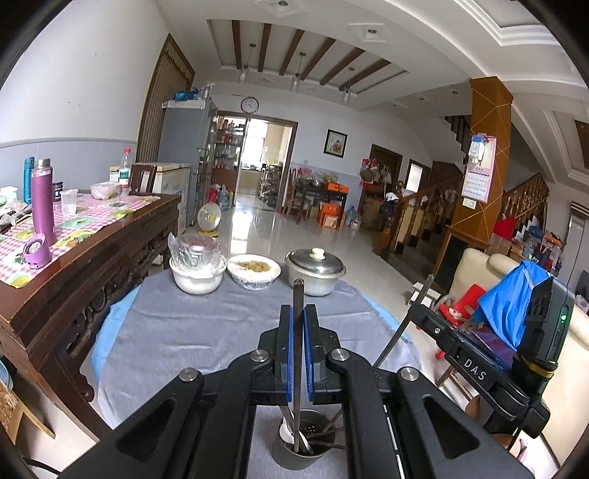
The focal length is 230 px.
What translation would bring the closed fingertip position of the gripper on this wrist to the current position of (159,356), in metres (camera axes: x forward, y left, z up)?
(0.253, 0.285, -0.185)

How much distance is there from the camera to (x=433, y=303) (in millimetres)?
1811

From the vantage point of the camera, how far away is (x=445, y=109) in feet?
9.49

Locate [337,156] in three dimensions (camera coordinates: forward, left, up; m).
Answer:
(4.665, -0.967, 2.149)

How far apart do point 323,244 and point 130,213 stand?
2937 millimetres

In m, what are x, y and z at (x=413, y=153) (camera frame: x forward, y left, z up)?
(4.874, -3.106, 2.589)

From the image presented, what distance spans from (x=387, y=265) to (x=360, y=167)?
9.285 ft

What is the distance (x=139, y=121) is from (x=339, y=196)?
3.66 metres

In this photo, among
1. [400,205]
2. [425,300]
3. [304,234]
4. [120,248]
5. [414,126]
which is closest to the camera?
[120,248]

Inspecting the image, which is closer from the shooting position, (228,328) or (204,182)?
(228,328)

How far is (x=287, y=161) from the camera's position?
455.6 centimetres

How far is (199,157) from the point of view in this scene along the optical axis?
2629 millimetres

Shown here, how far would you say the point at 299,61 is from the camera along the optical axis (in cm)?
257.9

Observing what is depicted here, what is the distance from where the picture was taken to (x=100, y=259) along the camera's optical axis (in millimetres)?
387

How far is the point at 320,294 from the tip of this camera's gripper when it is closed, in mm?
641

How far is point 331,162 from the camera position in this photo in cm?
470.1

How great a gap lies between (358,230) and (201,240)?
4444 mm

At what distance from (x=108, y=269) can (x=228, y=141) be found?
14.957 ft

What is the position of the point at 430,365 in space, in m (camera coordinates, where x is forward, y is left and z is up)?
(1.247, -0.966, -0.797)

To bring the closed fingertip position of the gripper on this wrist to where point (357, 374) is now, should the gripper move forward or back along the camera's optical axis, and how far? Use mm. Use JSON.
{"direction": "back", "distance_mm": 64}

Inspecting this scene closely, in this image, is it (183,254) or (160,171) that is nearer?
(183,254)

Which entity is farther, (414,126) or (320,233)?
(414,126)

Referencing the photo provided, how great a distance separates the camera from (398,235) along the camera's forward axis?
3.21 metres

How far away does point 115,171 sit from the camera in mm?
1312

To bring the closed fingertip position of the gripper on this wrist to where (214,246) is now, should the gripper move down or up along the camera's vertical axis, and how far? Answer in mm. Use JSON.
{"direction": "up", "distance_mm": 54}

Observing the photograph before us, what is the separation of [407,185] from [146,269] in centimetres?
607.1

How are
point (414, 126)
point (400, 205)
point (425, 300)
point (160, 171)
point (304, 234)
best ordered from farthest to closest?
point (414, 126) > point (304, 234) > point (400, 205) > point (425, 300) > point (160, 171)
